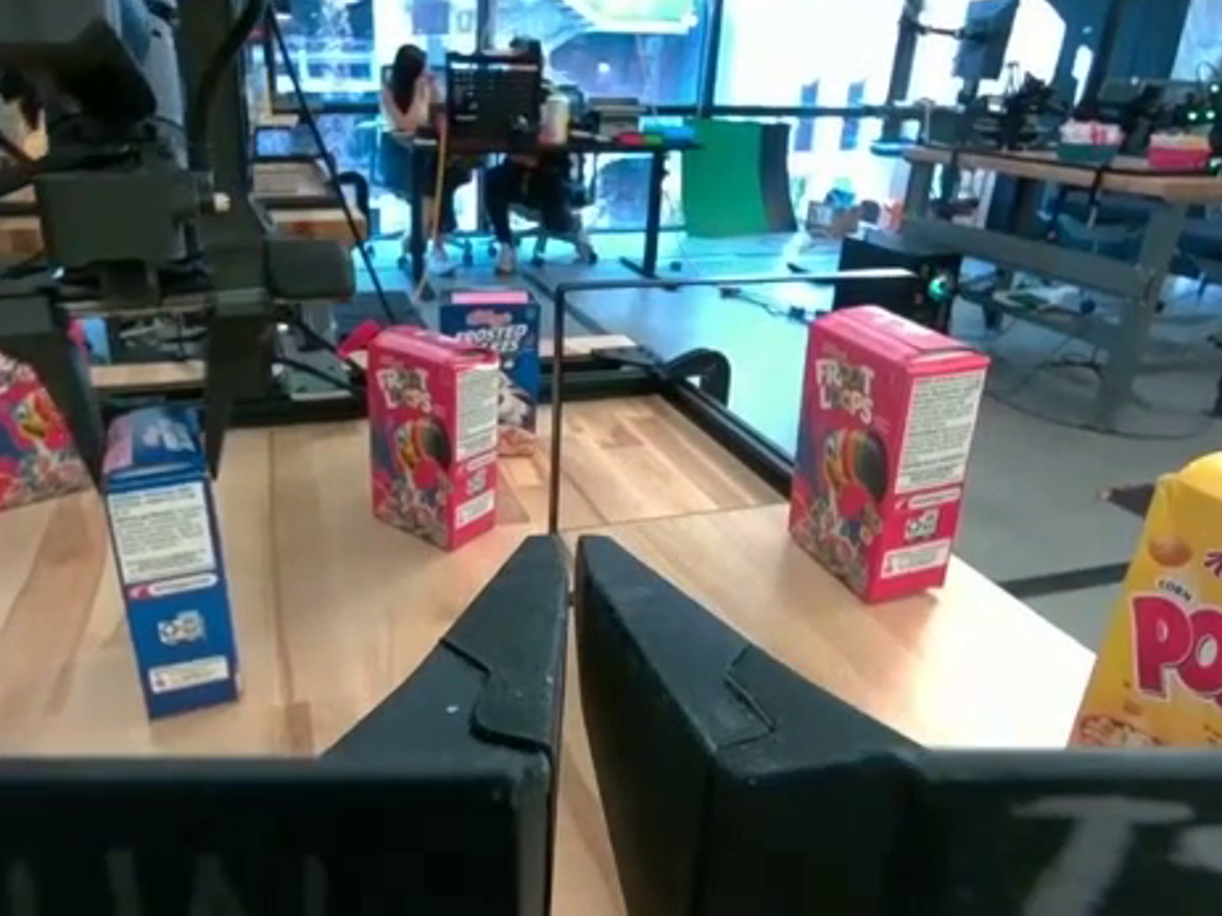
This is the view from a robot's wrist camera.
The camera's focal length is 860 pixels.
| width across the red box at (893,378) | 78 mm |
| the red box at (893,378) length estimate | 129 mm |
